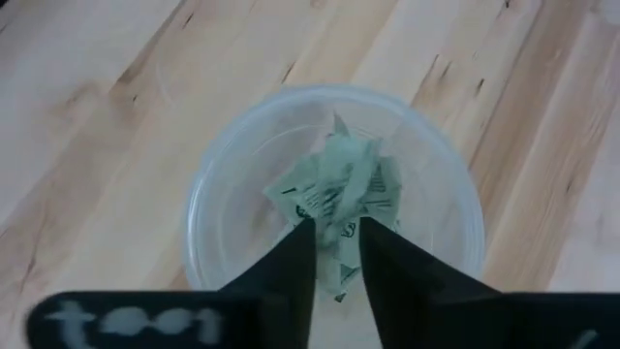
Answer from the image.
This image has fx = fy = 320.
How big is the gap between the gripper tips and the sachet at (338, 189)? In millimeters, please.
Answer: I estimate 18 mm.
